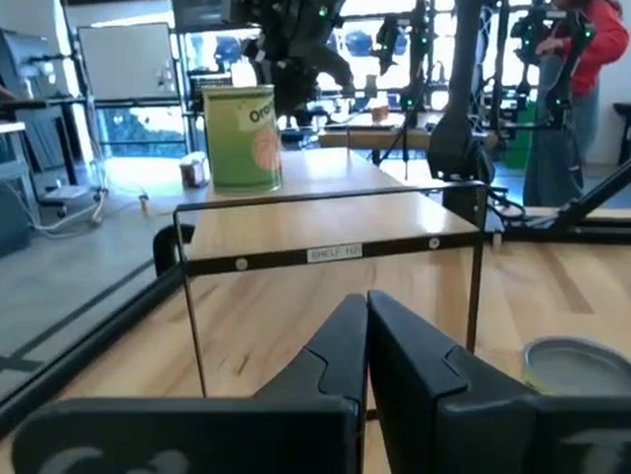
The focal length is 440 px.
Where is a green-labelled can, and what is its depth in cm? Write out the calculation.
Location: (239, 106)
Opposite edges: (208, 140), (279, 137)
Size in the image = √((279 - 208)² + (140 - 137)²) = 71 px
Physical size ≈ 6.6 cm
Distance from the camera = focal length × physical size / size in the image = 440 × 6.6 / 71 = 40.9 cm
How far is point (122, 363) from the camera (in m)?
0.416
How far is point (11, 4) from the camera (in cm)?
384.6
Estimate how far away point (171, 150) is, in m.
4.289
